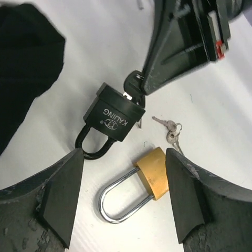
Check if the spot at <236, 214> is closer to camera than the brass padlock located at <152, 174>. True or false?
true
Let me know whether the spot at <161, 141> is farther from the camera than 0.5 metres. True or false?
false
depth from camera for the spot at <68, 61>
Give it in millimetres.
271 millimetres
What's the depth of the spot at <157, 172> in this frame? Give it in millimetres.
267 millimetres
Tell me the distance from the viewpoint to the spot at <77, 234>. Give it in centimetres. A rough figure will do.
22 centimetres
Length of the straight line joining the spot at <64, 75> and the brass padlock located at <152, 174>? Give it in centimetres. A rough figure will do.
17 centimetres
